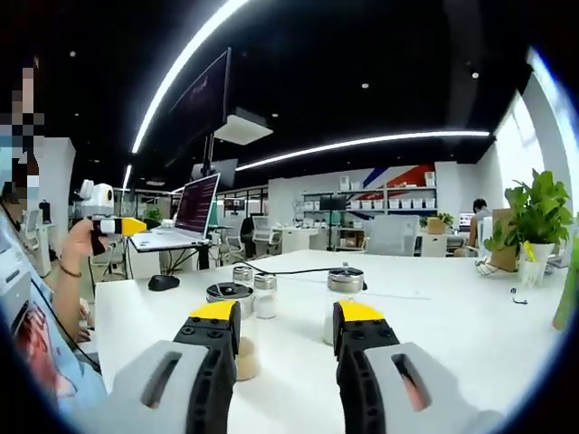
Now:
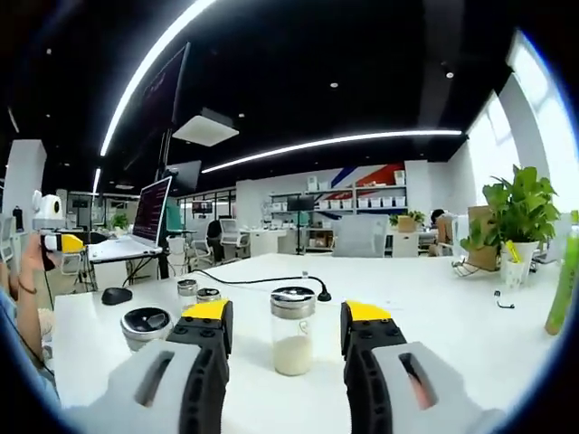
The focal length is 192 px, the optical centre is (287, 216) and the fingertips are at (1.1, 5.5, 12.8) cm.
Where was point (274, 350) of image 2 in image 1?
[325, 322]
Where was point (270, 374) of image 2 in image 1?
[319, 346]
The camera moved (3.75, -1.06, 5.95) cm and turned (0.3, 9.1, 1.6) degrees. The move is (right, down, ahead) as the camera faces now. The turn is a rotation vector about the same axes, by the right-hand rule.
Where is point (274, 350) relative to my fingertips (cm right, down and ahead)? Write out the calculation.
In image 1: (325, 322)
Lens distortion: too large to triangulate
Estimated depth ≈ 21.0 cm
Right of the camera ≈ -1.7 cm
Down from the camera ≈ 17.9 cm
Offset = (right, down, depth) − fingertips = (-1.7, 17.9, 21.0) − (1.1, 5.5, 12.8) = (-2.8, 12.4, 8.2) cm
If I closed now, would that point be between the fingertips? no
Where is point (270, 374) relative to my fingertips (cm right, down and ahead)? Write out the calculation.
In image 1: (319, 346)
Lens distortion: too large to triangulate
Estimated depth ≈ 19.2 cm
Right of the camera ≈ -2.4 cm
Down from the camera ≈ 21.4 cm
Offset = (right, down, depth) − fingertips = (-2.4, 21.4, 19.2) − (1.1, 5.5, 12.8) = (-3.5, 15.9, 6.4) cm
If I closed now, would that point be between the fingertips? no
